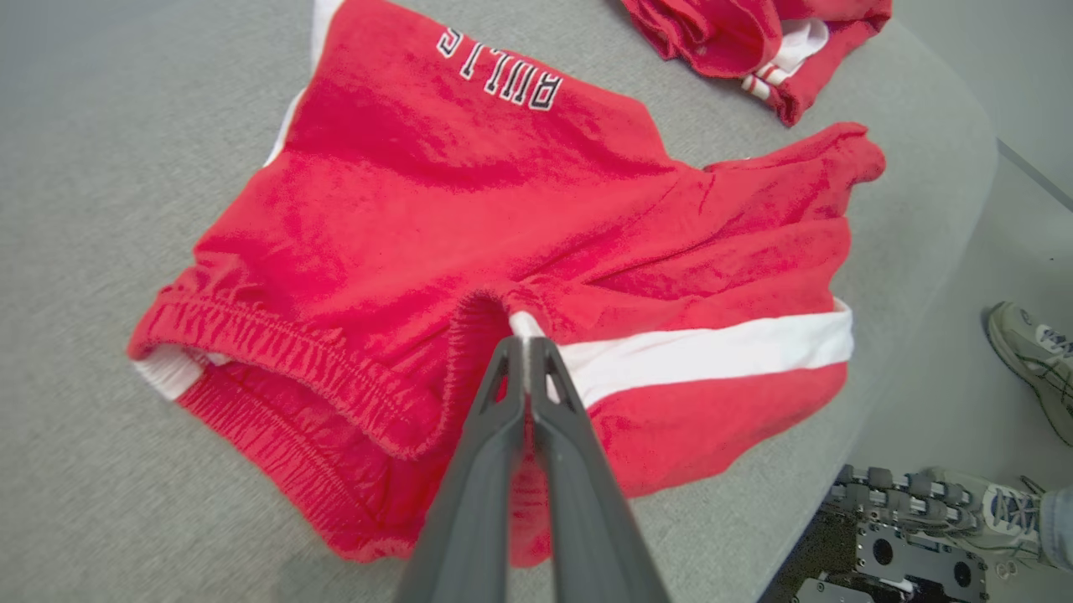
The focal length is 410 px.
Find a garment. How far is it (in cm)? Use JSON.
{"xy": [467, 210], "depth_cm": 19.7}
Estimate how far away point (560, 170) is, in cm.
20.2
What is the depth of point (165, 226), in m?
0.178
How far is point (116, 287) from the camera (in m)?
0.165
